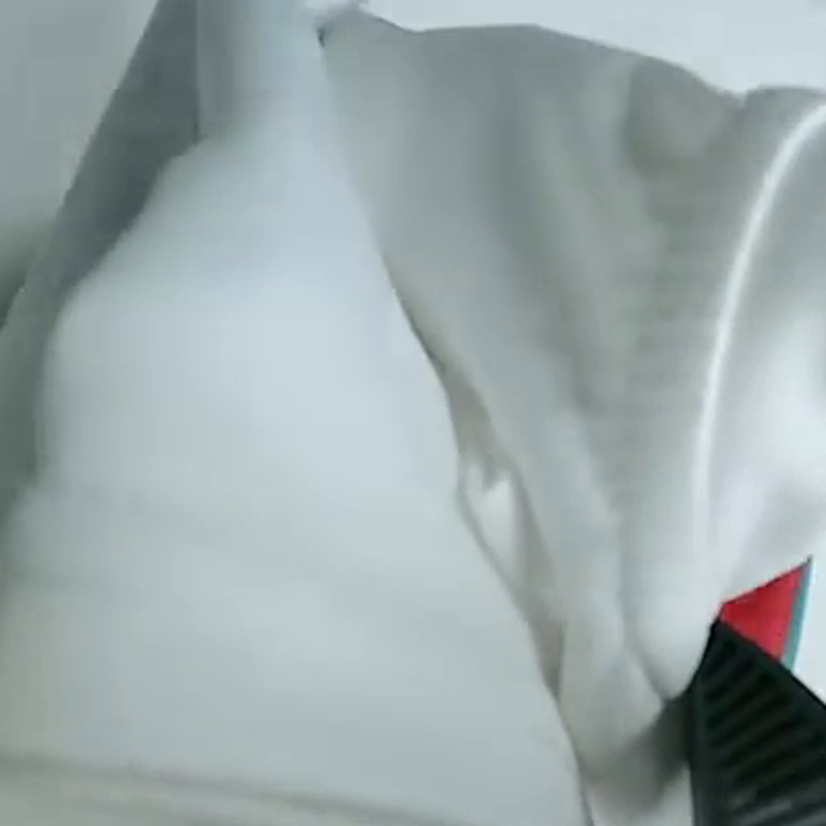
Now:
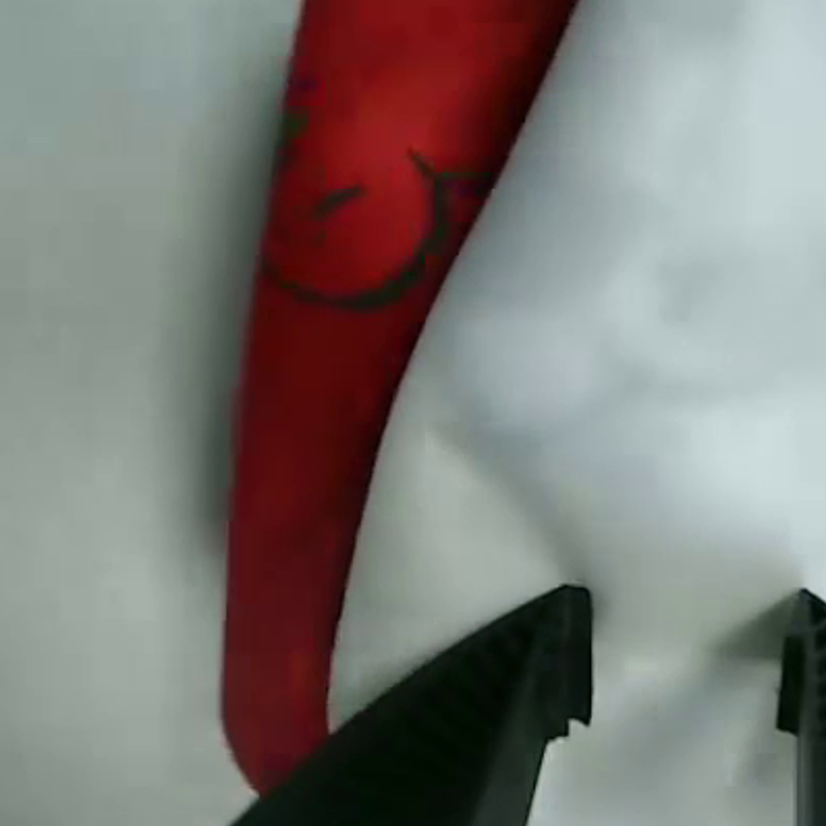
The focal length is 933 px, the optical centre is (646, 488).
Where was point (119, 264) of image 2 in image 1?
out of view
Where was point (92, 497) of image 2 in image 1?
out of view
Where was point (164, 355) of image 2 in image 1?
out of view
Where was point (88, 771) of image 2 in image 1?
out of view
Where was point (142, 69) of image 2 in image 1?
out of view
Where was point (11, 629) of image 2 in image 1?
out of view
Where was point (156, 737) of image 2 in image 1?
out of view
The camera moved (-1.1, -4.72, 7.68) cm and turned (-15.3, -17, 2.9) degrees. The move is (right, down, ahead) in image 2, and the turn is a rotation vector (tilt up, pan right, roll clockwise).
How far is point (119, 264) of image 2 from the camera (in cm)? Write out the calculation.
In image 1: out of view, so can't triangulate
Depth: about 16.8 cm
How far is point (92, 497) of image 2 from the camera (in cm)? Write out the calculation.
In image 1: out of view, so can't triangulate
Depth: about 17.3 cm
